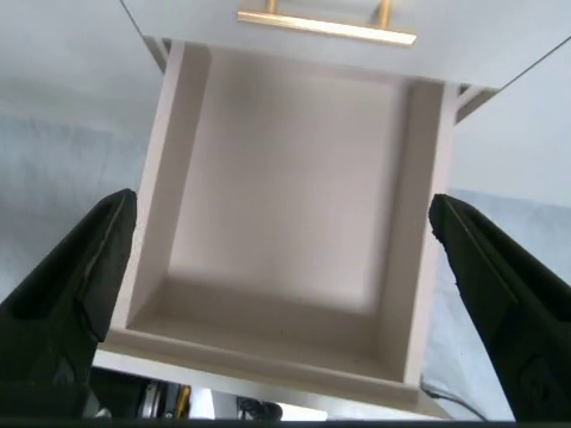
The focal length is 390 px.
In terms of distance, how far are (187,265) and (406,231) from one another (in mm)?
321

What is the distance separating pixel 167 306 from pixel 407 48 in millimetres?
463

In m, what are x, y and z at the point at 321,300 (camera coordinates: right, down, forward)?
(0.053, 0.129, 0.594)

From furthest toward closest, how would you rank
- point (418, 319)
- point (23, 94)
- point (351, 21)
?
point (23, 94), point (418, 319), point (351, 21)

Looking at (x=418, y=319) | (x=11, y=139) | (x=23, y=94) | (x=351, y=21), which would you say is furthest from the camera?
(x=11, y=139)

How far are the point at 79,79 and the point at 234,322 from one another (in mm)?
431

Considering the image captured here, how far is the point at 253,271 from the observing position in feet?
1.961

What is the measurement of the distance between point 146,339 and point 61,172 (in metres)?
0.702

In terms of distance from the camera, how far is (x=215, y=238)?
0.602 m

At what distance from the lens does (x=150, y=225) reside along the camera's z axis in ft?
1.561

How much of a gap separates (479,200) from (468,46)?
28.36 inches

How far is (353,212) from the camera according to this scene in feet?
2.041

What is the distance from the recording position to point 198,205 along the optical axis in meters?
0.597

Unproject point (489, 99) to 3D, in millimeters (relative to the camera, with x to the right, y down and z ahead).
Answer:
(221, -125, 441)

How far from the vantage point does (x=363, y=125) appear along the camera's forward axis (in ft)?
2.012

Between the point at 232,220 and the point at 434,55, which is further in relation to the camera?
the point at 232,220

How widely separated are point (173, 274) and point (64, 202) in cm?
53.1

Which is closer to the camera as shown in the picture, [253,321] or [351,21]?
[351,21]

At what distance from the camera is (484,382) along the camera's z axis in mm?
971

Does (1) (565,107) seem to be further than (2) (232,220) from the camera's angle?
No

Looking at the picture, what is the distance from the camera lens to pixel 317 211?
622mm

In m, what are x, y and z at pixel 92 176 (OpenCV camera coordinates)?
(-0.482, -0.094, 0.942)

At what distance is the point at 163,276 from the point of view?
1.850ft
